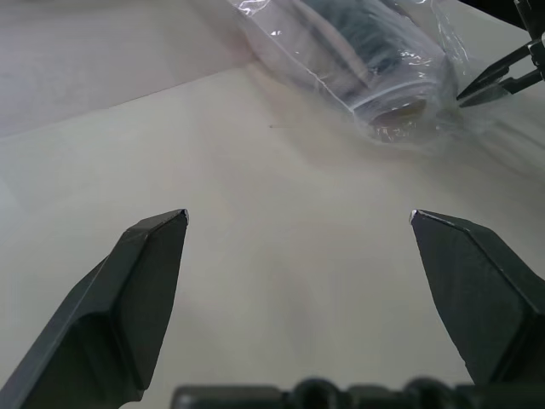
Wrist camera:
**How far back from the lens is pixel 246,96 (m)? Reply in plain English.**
The z-distance from the camera to pixel 246,96 is 0.286 meters.

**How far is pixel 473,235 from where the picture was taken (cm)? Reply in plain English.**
Pixel 473,235 appears at a camera distance of 7.5 centimeters.

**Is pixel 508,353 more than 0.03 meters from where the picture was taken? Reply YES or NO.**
YES

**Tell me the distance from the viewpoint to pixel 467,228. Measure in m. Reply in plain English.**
Seen from the camera, pixel 467,228 lies at a depth of 0.078 meters.

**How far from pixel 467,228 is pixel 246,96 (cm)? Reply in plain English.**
Between pixel 246,96 and pixel 467,228, the distance is 24.0 centimeters.

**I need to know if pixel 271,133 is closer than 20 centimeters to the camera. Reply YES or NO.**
NO

